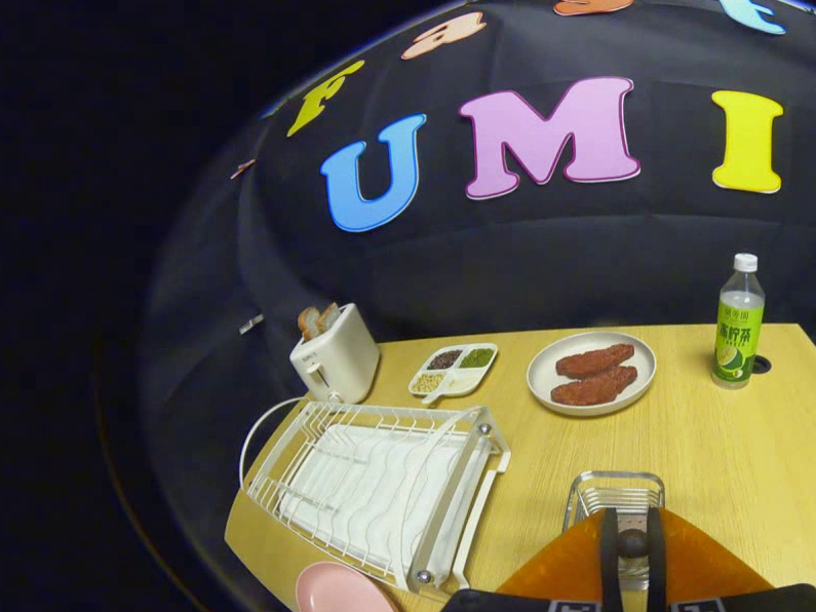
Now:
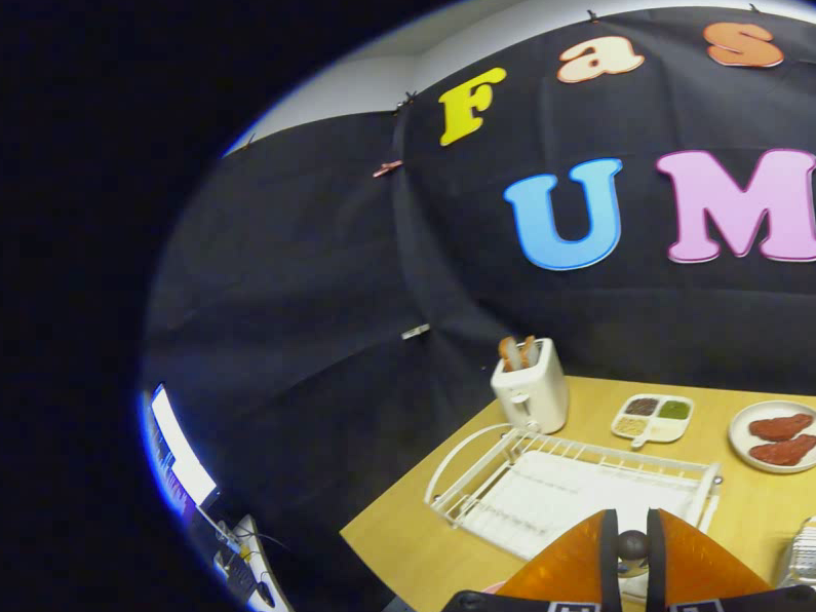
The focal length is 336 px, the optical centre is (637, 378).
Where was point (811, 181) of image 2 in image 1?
[624, 102]
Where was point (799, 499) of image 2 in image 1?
[613, 446]
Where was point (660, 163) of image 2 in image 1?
[463, 109]
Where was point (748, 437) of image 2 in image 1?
[553, 378]
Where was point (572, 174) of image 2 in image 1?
[380, 136]
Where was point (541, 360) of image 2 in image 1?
[335, 325]
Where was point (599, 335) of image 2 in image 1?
[410, 292]
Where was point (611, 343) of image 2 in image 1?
[419, 300]
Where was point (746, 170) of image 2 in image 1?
[552, 101]
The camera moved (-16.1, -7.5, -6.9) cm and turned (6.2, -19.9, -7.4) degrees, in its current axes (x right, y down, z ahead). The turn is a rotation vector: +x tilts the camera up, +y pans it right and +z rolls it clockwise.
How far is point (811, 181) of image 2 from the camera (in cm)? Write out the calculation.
Match in image 1: (624, 102)
Lens distortion: too large to triangulate
Estimated depth ≈ 51.7 cm
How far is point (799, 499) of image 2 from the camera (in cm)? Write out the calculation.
Match in image 1: (613, 446)
Lens distortion: too large to triangulate
Estimated depth ≈ 45.2 cm
